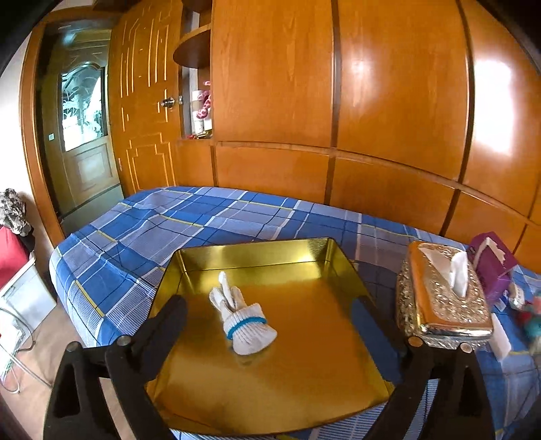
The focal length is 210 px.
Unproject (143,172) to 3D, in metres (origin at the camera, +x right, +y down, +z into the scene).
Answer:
(-0.978, -0.502, 1.359)

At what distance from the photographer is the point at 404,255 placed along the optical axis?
14.96 inches

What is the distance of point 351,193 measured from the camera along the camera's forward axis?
54.0 centimetres

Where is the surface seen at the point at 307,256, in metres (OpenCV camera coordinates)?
(0.069, 0.035, 0.366)

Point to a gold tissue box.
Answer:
[443, 298]

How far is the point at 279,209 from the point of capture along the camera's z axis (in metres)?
0.548

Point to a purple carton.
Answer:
(494, 267)

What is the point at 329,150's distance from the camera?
0.503 m

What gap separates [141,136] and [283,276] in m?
1.507

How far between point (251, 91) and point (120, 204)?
59.8cm

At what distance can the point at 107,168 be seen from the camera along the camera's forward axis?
2489 millimetres

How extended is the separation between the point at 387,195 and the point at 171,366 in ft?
1.973

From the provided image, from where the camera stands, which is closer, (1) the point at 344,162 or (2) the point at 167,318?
(2) the point at 167,318

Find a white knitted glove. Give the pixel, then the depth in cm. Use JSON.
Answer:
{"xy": [242, 318], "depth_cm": 22.0}

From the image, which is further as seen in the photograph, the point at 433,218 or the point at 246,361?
the point at 433,218

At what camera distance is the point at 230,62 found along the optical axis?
1.489 feet

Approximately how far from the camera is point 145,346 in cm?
6.0

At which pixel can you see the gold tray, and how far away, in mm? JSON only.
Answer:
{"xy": [325, 382], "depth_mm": 192}

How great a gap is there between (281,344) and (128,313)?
24.2 centimetres

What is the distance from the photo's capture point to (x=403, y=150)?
1.362 ft

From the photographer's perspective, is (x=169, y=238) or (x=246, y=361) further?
(x=169, y=238)
